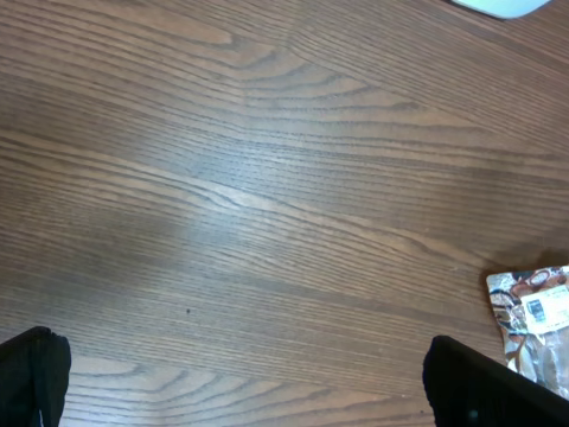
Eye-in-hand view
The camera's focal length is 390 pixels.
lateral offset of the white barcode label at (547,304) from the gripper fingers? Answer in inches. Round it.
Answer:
Something like 12 in right.
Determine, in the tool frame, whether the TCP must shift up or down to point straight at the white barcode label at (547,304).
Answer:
The gripper should go down.
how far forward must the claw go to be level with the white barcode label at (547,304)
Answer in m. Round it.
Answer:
Around 0.23 m forward.
